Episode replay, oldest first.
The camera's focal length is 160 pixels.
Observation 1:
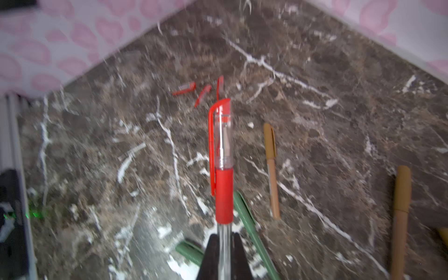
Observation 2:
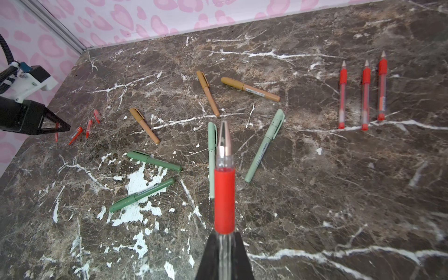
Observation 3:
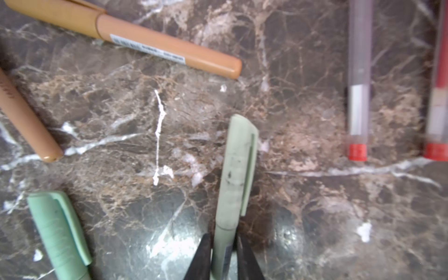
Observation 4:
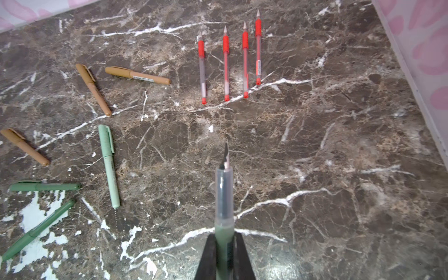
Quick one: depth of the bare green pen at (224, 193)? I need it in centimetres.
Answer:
8.6 centimetres
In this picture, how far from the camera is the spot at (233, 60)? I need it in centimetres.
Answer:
27.7 centimetres
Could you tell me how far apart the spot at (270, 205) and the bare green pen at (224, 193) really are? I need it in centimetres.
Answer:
15.9 centimetres
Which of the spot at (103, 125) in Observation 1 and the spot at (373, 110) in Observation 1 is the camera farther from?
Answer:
The spot at (103, 125) in Observation 1
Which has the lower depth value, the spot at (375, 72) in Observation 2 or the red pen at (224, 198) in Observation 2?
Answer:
The red pen at (224, 198) in Observation 2
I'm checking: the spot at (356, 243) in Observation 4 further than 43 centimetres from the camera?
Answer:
Nope
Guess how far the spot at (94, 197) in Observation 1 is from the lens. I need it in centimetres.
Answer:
27.8 centimetres
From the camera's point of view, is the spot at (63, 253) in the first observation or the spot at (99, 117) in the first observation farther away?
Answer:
The spot at (99, 117) in the first observation
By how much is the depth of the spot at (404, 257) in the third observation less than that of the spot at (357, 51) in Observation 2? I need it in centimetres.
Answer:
21.6 centimetres
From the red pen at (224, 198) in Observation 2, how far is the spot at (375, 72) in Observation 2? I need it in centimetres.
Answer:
36.7 centimetres
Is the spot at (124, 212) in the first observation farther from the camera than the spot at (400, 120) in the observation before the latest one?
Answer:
Yep
